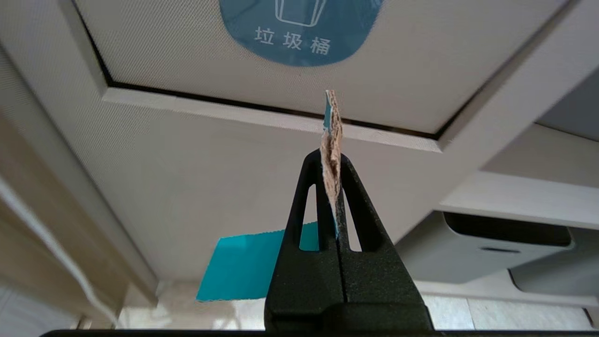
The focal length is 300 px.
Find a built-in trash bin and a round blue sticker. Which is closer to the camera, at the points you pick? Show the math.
Built-in trash bin: at (458, 247), depth: about 53.7 cm
Round blue sticker: at (304, 33), depth: about 18.7 cm
Comparison: 18.7 < 53.7
Answer: round blue sticker
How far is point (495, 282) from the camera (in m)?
0.78
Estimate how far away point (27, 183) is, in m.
0.26
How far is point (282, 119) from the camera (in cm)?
24.5
